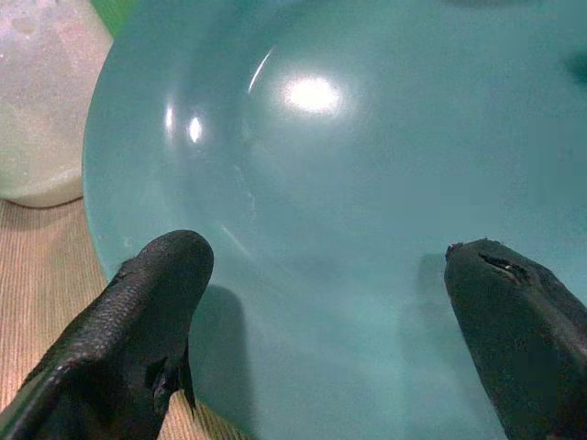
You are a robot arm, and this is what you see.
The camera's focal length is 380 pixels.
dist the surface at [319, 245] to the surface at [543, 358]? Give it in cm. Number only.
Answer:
6.9
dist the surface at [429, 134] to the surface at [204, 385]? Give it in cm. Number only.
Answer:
10.3
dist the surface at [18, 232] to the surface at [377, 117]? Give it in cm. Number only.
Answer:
20.4
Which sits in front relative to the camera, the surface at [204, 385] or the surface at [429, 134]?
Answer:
surface at [204, 385]
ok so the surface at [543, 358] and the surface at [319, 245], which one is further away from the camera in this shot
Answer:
surface at [319, 245]
